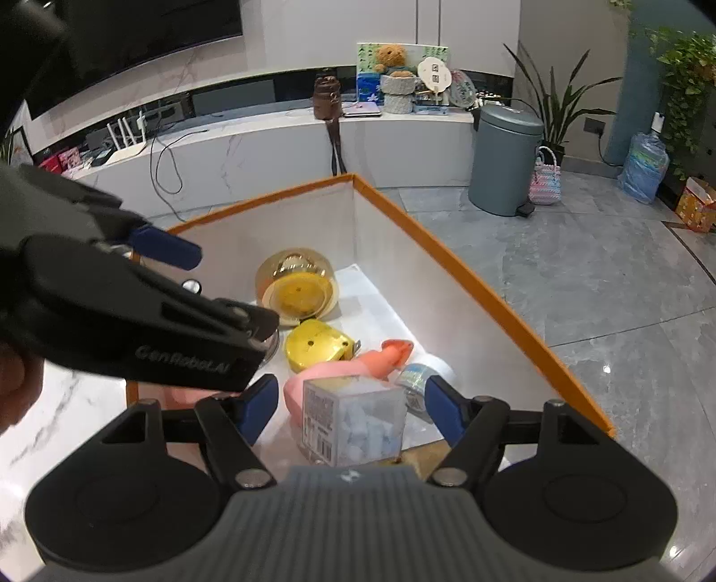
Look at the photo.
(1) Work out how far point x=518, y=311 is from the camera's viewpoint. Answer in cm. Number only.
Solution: 86.3
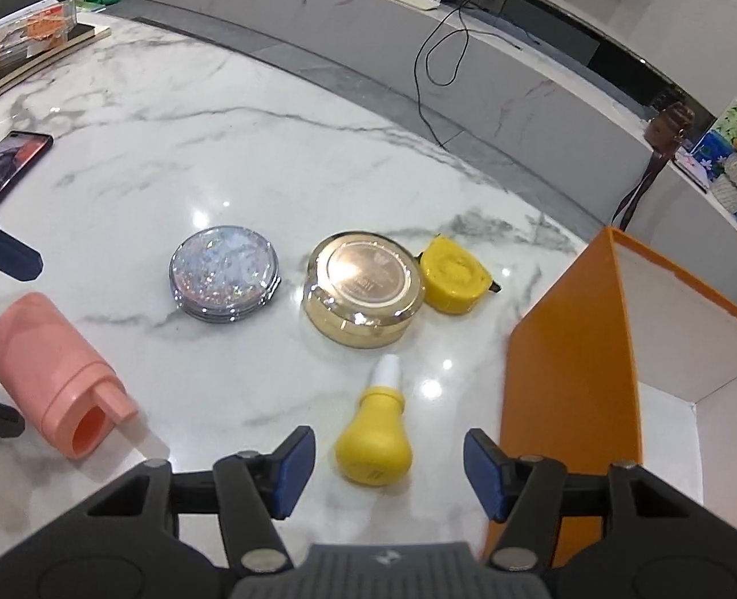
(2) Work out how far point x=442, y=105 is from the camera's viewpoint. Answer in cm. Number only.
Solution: 126.6
